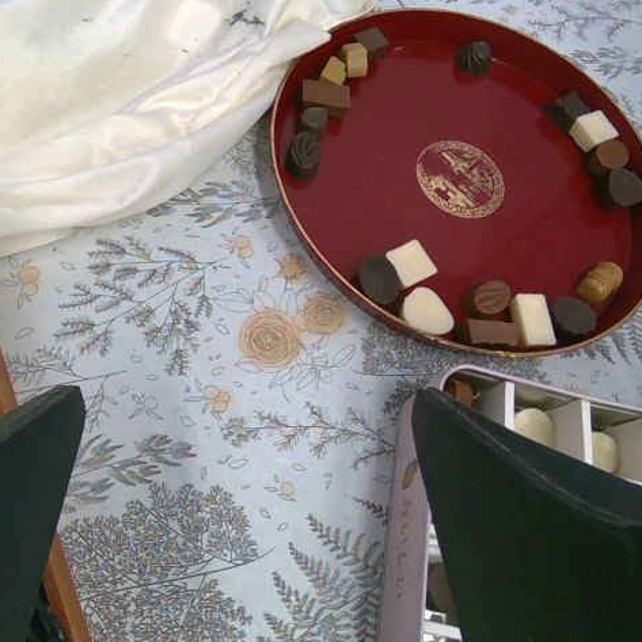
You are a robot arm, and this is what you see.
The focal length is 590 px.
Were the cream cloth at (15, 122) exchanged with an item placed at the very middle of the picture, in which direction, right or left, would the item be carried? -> Left.
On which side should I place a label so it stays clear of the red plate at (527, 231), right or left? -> Left.
